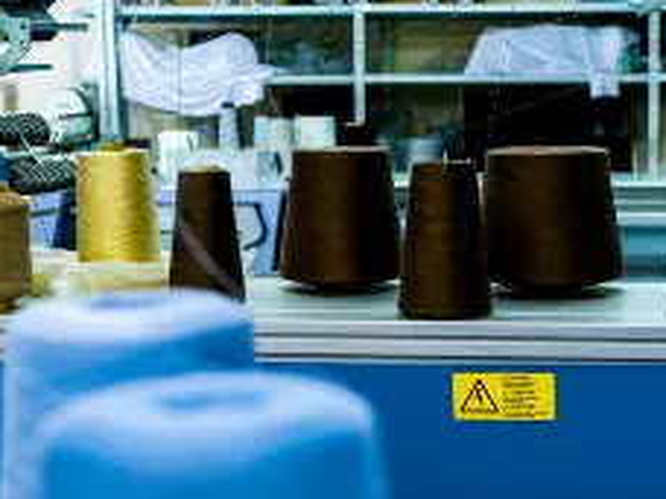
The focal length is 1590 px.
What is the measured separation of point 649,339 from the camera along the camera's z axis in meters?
1.97

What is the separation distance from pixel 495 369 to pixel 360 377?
6.9 inches

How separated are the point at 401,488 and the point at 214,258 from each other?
0.39 meters

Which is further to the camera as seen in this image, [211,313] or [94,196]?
[94,196]

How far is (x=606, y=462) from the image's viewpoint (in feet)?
6.58

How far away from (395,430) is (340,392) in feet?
4.46

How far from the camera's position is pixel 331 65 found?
6.03 metres

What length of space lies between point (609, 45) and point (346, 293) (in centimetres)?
362

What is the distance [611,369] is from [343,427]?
54.2 inches

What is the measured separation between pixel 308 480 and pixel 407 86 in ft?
18.3

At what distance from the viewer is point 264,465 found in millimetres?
641

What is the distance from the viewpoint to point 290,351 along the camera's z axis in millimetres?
2087

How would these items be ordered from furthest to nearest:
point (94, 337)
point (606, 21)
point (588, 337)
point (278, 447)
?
point (606, 21) → point (588, 337) → point (94, 337) → point (278, 447)

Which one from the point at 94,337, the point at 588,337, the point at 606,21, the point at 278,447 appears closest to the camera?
the point at 278,447

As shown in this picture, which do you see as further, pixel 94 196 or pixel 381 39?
pixel 381 39

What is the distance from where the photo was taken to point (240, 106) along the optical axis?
589cm

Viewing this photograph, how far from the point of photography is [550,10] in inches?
200

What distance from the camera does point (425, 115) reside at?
6.20 meters

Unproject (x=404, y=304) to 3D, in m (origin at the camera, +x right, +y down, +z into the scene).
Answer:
(0.09, 0.07, 2.07)

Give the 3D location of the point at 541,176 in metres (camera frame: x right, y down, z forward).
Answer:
(0.27, -0.10, 2.08)

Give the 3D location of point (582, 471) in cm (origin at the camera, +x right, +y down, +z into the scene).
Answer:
(32, 28, 201)

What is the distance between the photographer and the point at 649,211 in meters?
4.87

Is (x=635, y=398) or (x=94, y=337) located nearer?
(x=94, y=337)
